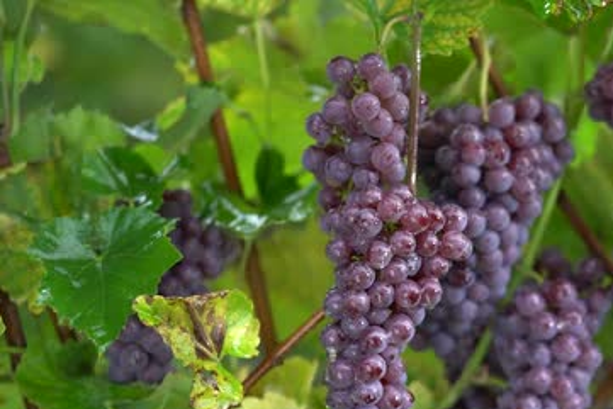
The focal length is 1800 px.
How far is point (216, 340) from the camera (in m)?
0.90
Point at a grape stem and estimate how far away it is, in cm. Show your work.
Location: (415, 97)
Edge pixels: (411, 192), (416, 2)
Apparent size = sqrt((416 - 411)^2 + (192 - 2)^2) = 190 px
Real size ≈ 9.3 cm
Depth = focal length * real size / apparent size = 1800 * 9.3 / 190 = 88.1 cm
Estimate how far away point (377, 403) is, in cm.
86.6
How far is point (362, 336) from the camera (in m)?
0.86
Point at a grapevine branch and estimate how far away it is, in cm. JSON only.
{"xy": [258, 374], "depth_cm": 93.4}
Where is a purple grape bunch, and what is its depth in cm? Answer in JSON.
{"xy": [376, 248], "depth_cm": 85.0}
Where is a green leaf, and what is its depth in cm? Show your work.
Location: (102, 267)
Edge pixels: (48, 304), (165, 219)
Apparent size = sqrt((165 - 48)^2 + (304 - 219)^2) = 145 px
Real size ≈ 7.3 cm
Depth = focal length * real size / apparent size = 1800 * 7.3 / 145 = 90.6 cm
